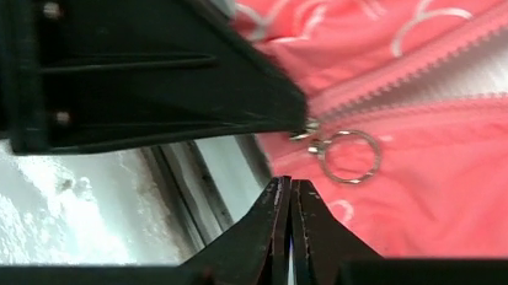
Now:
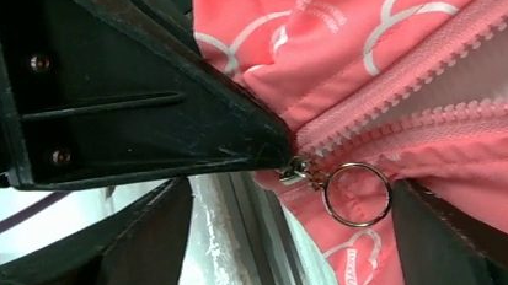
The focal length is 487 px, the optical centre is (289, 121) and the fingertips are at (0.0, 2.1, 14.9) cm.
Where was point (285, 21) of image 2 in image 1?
[324, 2]
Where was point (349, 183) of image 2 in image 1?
[341, 146]
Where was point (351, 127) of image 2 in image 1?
[364, 96]
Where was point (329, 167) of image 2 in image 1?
[330, 131]
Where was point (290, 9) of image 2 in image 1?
out of view
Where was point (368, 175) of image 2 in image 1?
[360, 140]
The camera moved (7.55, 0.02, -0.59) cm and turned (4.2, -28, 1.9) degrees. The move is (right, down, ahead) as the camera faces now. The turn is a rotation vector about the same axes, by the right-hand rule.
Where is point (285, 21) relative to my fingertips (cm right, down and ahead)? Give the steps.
In image 1: (324, 2)
Lens distortion: small
Without the rotation = (324, 2) rotated by (-4.2, 28, -1.9) degrees = (587, 17)
Shift in x = 587 − 285 = 302 px
Pixels from centre = 587 − 289 = 298 px
Depth = (focal length × move right − pixels from centre × move ahead) / shift = (487 × 7.55 − 298 × (-0.59)) / 302 = (3676.85 − (-175.82)) / 302 = 3852.67 / 302 = 12.8 cm
Right of the camera = (x − centre x) × depth / focal length = (285 − 289) × 12.8 / 487 = -0.1 cm
Down from the camera = (y − centre y) × depth / focal length = (21 − 121) × 12.8 / 487 = -2.6 cm
From the fingertips = (right, down, depth) − fingertips = (-0.1, -2.6, 12.8) − (0.0, 2.1, 14.9) = (-0.1, -4.7, -2.1) cm
Is that point where the fingertips would close? no
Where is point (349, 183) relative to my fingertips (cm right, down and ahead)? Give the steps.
In image 1: (341, 146)
Lens distortion: small
Without the rotation = (341, 146) rotated by (-4.2, 28, -1.9) degrees = (622, 185)
Shift in x = 622 − 349 = 273 px
Pixels from centre = 622 − 289 = 333 px
Depth = (focal length × move right − pixels from centre × move ahead) / shift = (487 × 7.55 − 333 × (-0.59)) / 273 = (3676.85 − (-196.47)) / 273 = 3873.32 / 273 = 14.2 cm
Right of the camera = (x − centre x) × depth / focal length = (349 − 289) × 14.2 / 487 = 1.7 cm
Down from the camera = (y − centre y) × depth / focal length = (183 − 121) × 14.2 / 487 = 1.8 cm
From the fingertips = (right, down, depth) − fingertips = (1.7, 1.8, 14.2) − (0.0, 2.1, 14.9) = (1.7, -0.3, -0.7) cm
Is that point where the fingertips would close? yes
